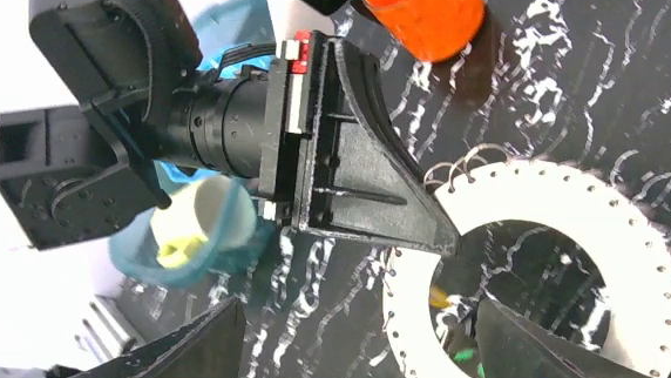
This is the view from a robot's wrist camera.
<question>left or right of the gripper, the cup at (428, 5)?</question>
<answer>With the gripper as reference, the cup at (428, 5) sits to the right.</answer>
<question>From the fingertips, how far forward (along the gripper axis) is the cup at (428, 5)?</question>
<answer>Counting only the direction the gripper points, the cup at (428, 5) is ahead of the jaw tips by 32.1 cm.</answer>
